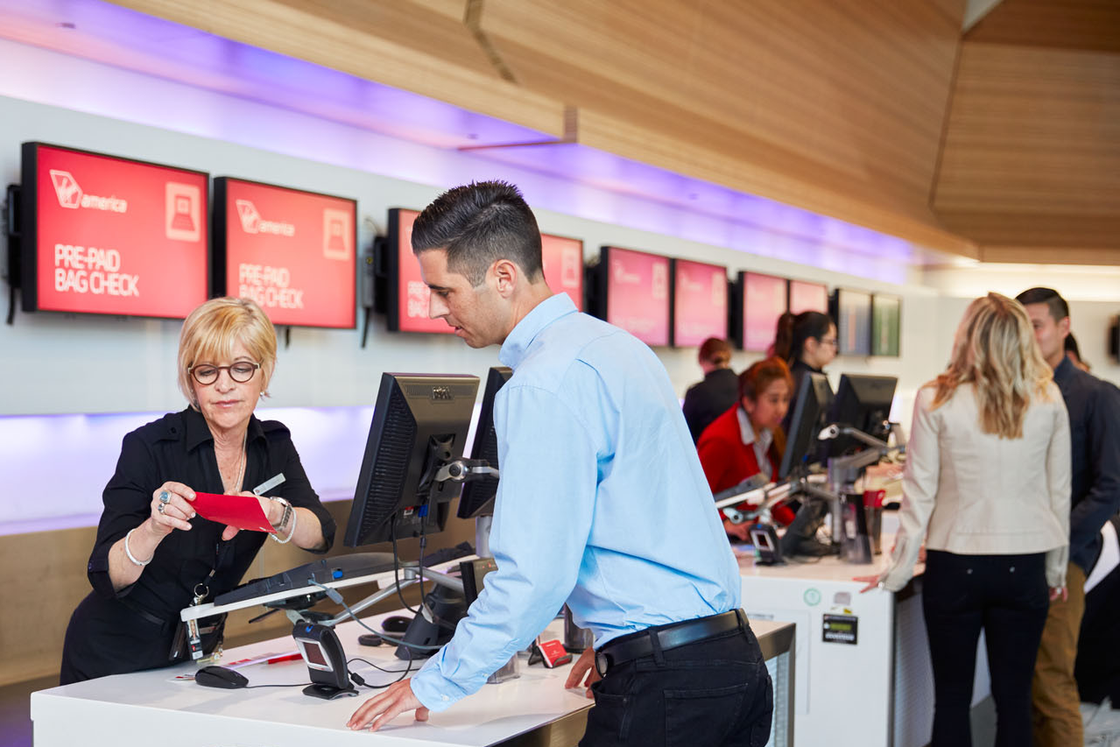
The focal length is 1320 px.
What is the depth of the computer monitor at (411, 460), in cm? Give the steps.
Opposite edges: (436, 373), (398, 539)
Physical size ≈ 29.5 cm
Size in the image = sqrt((436 - 398)^2 + (539 - 373)^2) = 170 px
Distance = focal length * physical size / size in the image = 1320 * 29.5 / 170 = 229.1 cm
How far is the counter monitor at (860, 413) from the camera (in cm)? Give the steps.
Opposite edges: (851, 374), (851, 454)
Physical size ≈ 28.0 cm
Size in the image = 454 - 374 = 80 px
Distance = focal length * physical size / size in the image = 1320 * 28.0 / 80 = 462.0 cm
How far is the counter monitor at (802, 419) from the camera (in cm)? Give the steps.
Opposite edges: (820, 372), (785, 479)
Physical size ≈ 37.1 cm
Size in the image = sqrt((820 - 785)^2 + (479 - 372)^2) = 113 px
Distance = focal length * physical size / size in the image = 1320 * 37.1 / 113 = 433.4 cm
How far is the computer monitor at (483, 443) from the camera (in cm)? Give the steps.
Opposite edges: (503, 366), (474, 517)
Physical size ≈ 29.8 cm
Size in the image = sqrt((503 - 474)^2 + (517 - 366)^2) = 154 px
Distance = focal length * physical size / size in the image = 1320 * 29.8 / 154 = 255.4 cm
